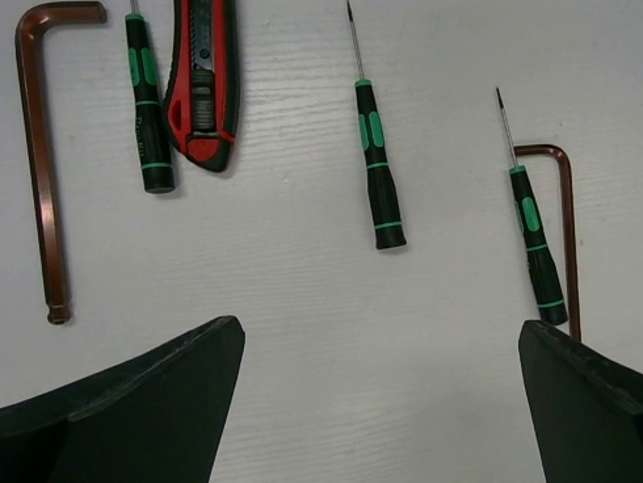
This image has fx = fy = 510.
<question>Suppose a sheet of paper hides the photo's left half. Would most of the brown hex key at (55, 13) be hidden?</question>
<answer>yes</answer>
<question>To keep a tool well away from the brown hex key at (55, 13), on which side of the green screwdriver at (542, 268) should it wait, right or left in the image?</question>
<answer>right</answer>
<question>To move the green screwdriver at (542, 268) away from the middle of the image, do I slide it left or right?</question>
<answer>right</answer>
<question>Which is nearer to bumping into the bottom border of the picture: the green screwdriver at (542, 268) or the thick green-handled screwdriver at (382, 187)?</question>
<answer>the green screwdriver</answer>
